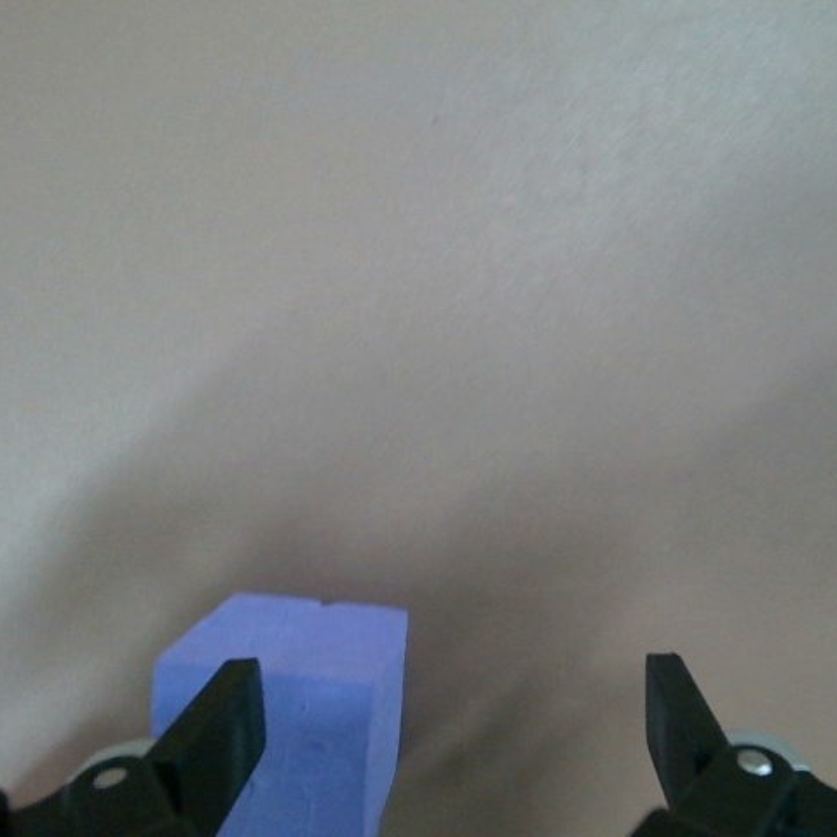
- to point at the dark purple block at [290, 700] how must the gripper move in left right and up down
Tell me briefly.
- The offset is 4.5 centimetres to the left and 1.5 centimetres down.
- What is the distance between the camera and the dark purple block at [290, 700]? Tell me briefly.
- Maybe 17.7 centimetres.
